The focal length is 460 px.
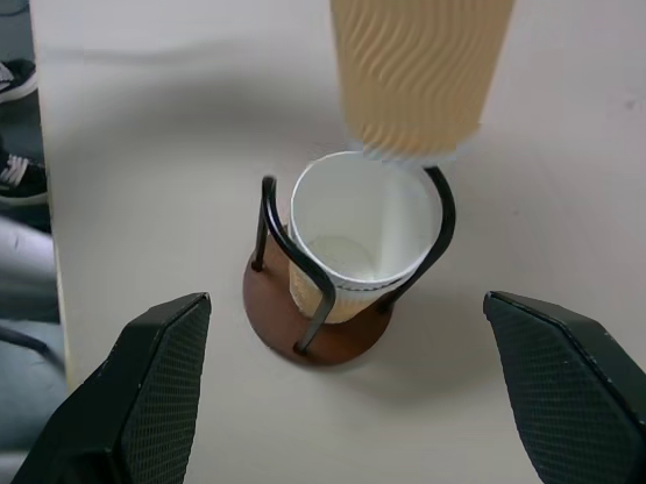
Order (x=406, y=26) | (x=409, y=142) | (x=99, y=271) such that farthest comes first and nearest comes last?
(x=99, y=271) → (x=409, y=142) → (x=406, y=26)

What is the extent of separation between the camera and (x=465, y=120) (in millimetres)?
173

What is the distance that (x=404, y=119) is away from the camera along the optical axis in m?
0.171

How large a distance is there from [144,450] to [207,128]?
0.330 m

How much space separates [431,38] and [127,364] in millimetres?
131

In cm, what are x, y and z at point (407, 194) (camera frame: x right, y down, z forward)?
(4.4, -2.4, 24.0)

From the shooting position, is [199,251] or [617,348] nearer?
[617,348]

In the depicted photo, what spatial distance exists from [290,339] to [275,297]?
0.030 m

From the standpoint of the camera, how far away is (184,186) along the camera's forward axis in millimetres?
338

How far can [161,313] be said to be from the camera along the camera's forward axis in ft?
0.280

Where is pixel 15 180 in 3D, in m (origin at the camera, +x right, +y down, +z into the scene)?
(-0.691, -0.138, 0.996)

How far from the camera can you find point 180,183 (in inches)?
13.33

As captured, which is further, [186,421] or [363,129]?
[363,129]

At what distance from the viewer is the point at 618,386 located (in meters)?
0.067

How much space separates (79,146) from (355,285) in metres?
0.254

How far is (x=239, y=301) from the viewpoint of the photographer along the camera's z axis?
0.306m

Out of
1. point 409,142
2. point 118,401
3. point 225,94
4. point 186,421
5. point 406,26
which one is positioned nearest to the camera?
point 118,401

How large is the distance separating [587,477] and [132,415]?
67 millimetres

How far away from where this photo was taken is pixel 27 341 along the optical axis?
861 millimetres

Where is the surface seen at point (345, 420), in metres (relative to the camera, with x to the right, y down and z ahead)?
(0.014, 0.111, 0.283)

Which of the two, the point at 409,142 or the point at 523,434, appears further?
the point at 409,142

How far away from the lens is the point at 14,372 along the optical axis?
2.901 ft

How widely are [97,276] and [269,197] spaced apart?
0.164 m
